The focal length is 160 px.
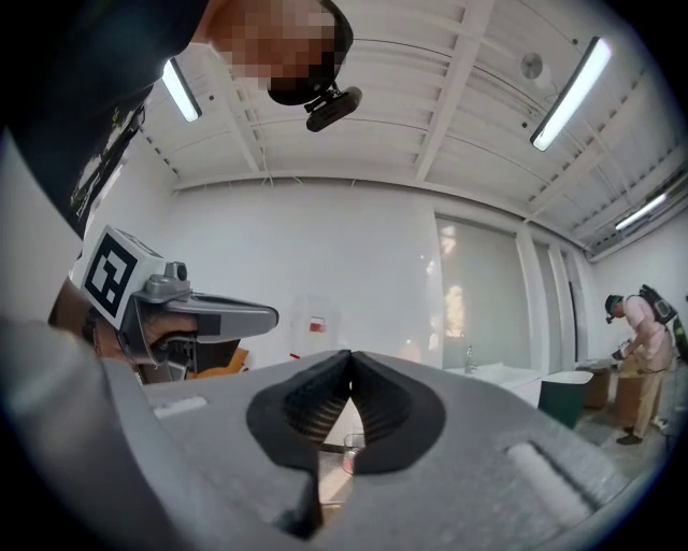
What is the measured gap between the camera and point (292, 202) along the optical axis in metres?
1.78

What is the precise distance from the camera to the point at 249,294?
4.679ft

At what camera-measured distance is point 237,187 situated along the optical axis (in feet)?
6.27

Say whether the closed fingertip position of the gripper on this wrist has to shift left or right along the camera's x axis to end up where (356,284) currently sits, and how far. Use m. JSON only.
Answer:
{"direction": "right", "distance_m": 0.085}

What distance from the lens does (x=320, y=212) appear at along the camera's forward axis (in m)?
1.73

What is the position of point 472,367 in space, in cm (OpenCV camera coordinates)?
(114.9, 89.6, 113.9)

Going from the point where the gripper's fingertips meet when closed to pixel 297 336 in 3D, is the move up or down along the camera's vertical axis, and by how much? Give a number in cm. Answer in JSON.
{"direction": "down", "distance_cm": 41.4}

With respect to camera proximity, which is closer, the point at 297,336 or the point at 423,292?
the point at 297,336

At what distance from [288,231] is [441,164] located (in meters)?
1.91

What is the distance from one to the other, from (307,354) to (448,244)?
1.93 meters

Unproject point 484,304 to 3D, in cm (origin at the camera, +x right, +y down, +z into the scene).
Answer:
(161.0, 39.6, 155.5)

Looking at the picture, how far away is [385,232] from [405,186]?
0.80 meters

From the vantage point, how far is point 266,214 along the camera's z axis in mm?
1730

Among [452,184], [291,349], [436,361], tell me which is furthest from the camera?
[452,184]

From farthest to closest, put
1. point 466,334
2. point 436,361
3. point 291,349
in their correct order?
point 466,334, point 436,361, point 291,349

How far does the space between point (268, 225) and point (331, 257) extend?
846mm

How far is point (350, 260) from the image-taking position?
154.2cm

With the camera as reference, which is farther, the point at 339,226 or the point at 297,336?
the point at 339,226

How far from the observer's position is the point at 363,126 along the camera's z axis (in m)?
1.30

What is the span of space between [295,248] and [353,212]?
738 mm

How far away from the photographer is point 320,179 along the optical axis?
191.0 centimetres

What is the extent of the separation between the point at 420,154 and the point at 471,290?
5.340 feet

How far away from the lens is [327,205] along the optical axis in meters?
1.76

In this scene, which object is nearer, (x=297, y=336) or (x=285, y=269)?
(x=297, y=336)

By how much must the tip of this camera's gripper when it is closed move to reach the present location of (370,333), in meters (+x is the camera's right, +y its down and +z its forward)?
(0.200, 0.486, 1.224)

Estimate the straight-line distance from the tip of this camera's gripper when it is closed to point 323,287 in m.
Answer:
1.37

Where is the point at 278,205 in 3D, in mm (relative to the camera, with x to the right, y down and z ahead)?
(-827, -786, 1775)
